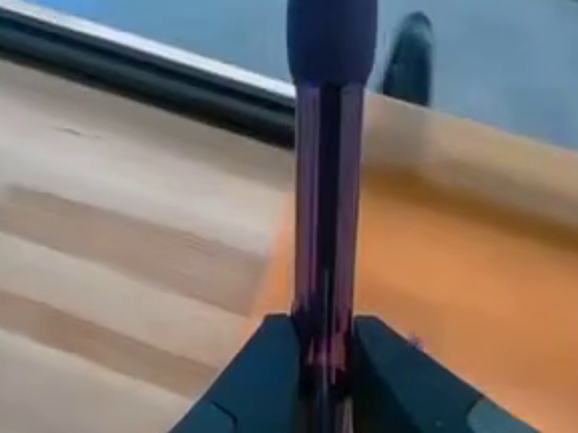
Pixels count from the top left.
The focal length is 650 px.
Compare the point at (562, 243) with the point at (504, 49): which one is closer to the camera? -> the point at (562, 243)
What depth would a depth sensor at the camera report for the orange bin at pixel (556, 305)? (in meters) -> approximately 0.330 m
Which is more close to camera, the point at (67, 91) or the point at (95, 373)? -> the point at (95, 373)
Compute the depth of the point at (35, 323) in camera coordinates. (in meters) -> approximately 0.296 m
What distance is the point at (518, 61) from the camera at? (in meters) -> approximately 1.593 m
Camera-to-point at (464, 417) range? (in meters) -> approximately 0.071 m
